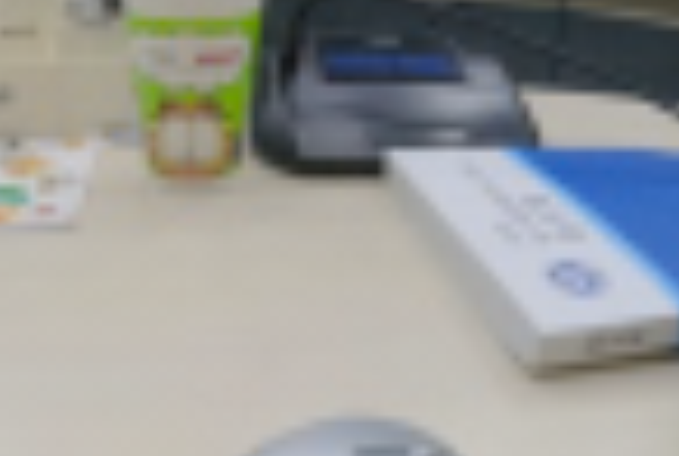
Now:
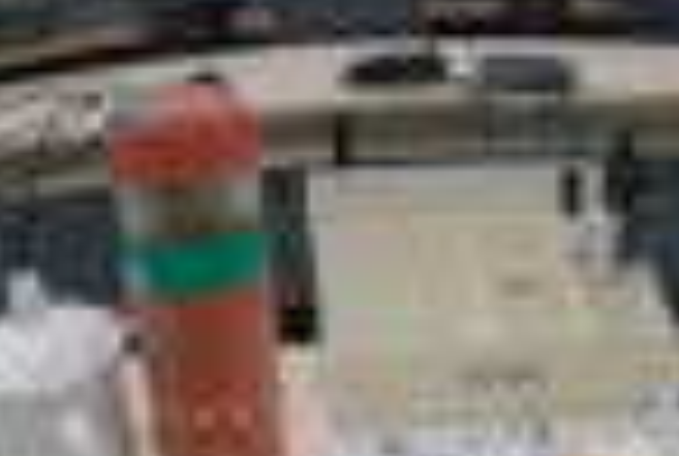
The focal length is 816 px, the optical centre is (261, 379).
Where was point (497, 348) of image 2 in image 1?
out of view
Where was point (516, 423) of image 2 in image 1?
out of view
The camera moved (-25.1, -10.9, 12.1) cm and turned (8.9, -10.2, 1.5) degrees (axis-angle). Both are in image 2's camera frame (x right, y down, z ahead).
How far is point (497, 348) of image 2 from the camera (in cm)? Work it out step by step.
In image 1: out of view, so can't triangulate
Depth by eye ≈ 46.7 cm
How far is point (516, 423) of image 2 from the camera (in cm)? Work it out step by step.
In image 1: out of view, so can't triangulate
Depth by eye ≈ 48.7 cm
